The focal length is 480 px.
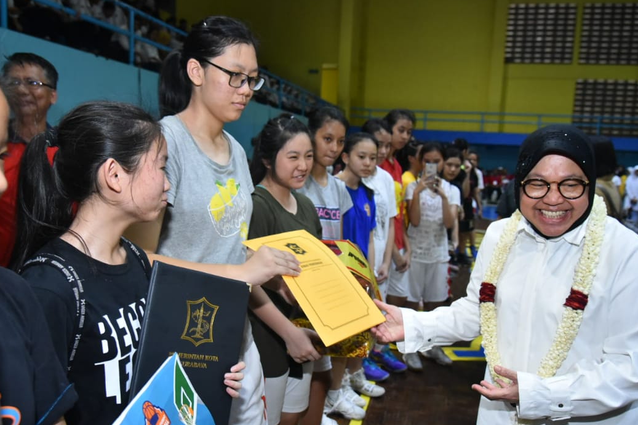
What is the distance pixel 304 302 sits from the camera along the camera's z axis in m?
1.38

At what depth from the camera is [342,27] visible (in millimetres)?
13402

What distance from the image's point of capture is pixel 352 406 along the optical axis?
2875 millimetres

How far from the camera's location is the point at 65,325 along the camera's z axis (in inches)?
34.7

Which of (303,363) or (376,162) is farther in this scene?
(376,162)

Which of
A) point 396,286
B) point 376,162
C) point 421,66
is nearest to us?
point 376,162

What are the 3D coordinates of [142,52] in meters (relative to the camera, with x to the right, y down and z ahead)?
(-2.58, -2.34, 6.97)

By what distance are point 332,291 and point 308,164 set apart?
0.78 meters

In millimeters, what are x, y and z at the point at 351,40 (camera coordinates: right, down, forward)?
(907, -4799, 13447)

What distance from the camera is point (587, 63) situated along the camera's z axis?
1305 centimetres

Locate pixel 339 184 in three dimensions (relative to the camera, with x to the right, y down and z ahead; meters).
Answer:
(0.12, -0.17, 2.81)

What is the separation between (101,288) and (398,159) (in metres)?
3.98

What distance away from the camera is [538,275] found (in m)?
1.38

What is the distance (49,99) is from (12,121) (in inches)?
62.5

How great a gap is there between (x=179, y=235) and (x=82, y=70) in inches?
146

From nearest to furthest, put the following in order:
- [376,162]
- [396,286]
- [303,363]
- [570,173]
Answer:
[570,173], [303,363], [376,162], [396,286]

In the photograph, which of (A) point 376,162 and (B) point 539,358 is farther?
(A) point 376,162

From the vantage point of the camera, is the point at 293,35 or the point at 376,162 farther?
the point at 293,35

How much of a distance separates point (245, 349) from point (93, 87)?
13.0ft

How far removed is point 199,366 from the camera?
112 centimetres

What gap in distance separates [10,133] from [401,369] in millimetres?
3207

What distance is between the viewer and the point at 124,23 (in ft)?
25.1

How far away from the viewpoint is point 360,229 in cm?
291
